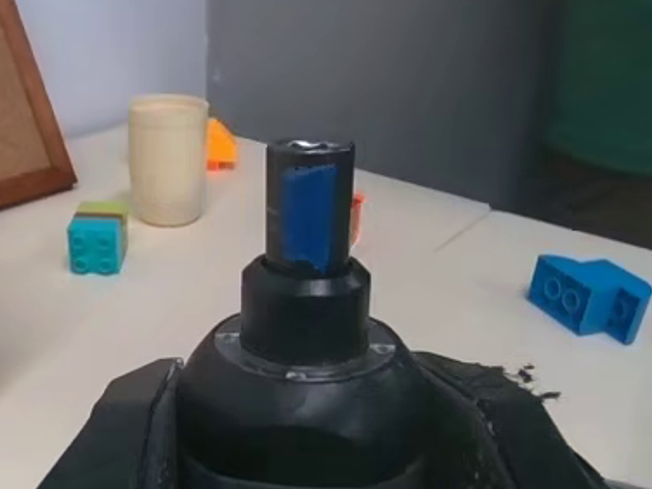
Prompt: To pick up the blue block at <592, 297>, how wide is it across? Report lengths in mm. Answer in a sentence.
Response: The blue block at <592, 297> has a width of 66 mm.

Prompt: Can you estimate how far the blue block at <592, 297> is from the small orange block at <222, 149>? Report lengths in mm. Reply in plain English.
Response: Straight-line distance, the small orange block at <222, 149> to the blue block at <592, 297>: 365 mm.

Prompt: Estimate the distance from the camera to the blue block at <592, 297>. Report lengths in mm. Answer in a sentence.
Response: In this image, the depth of the blue block at <592, 297> is roughly 386 mm.

